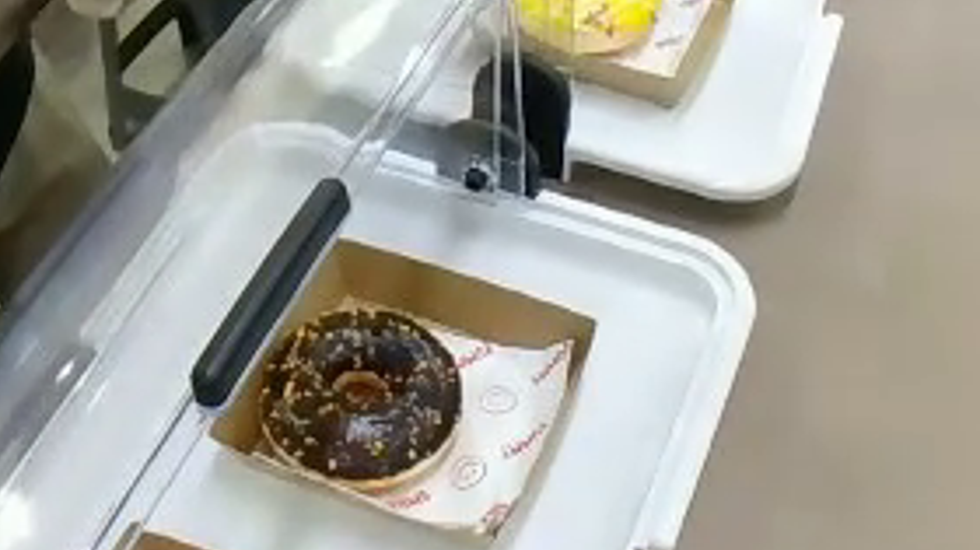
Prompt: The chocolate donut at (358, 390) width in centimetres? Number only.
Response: 8.9

